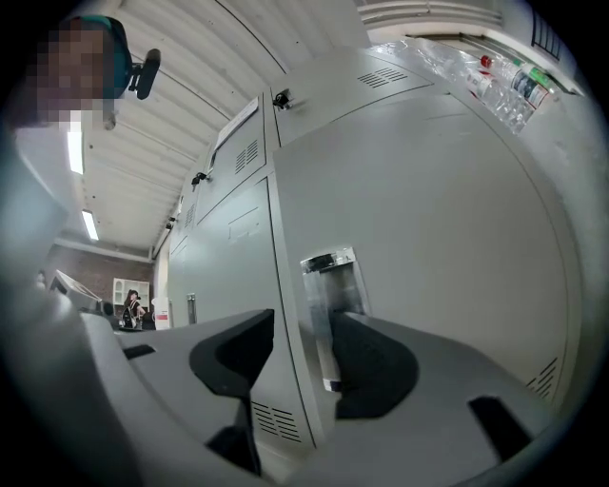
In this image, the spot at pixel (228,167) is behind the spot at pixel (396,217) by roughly 191mm.
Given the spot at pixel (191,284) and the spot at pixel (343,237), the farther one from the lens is the spot at pixel (191,284).
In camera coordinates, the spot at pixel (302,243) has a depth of 150mm.
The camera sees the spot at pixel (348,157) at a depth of 143mm.
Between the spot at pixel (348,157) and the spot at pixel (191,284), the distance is 385mm.
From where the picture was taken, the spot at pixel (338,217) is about 135mm away.
